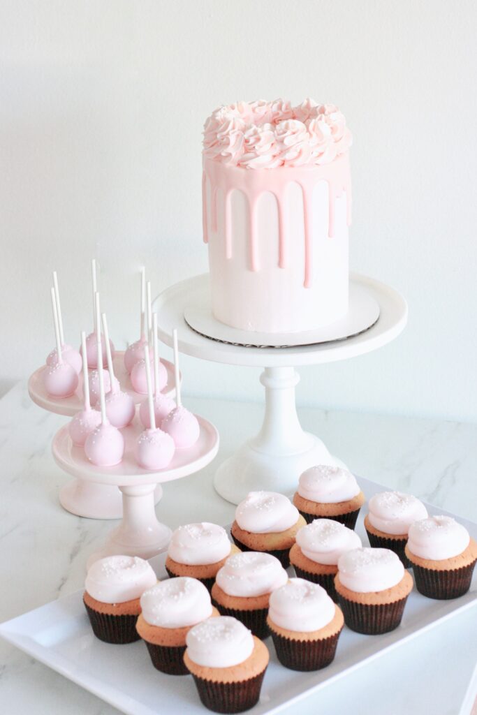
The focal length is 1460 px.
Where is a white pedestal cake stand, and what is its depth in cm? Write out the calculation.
Position in the image: (279, 385)
Edges: (219, 493), (353, 274)
Span in the image = sqrt((353 - 219)^2 + (493 - 274)^2) = 257 px
Real span: about 27.4 cm
Depth = focal length * real span / span in the image = 1460 * 27.4 / 257 = 155.7 cm
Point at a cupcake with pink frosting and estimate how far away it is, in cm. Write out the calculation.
Position in the image: (172, 620)
Edges: (156, 668), (186, 576)
Span in the image = sqrt((186 - 156)^2 + (668 - 576)^2) = 97 px
Real span: about 8.3 cm
Depth = focal length * real span / span in the image = 1460 * 8.3 / 97 = 124.9 cm
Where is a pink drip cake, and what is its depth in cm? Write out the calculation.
Position in the image: (277, 215)
Edges: (275, 101), (279, 331)
Span in the image = sqrt((279 - 275)^2 + (331 - 101)^2) = 230 px
Real span: about 22.3 cm
Depth = focal length * real span / span in the image = 1460 * 22.3 / 230 = 141.6 cm
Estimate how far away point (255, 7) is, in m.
1.613
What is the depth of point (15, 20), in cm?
167.5
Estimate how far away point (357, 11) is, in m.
1.588
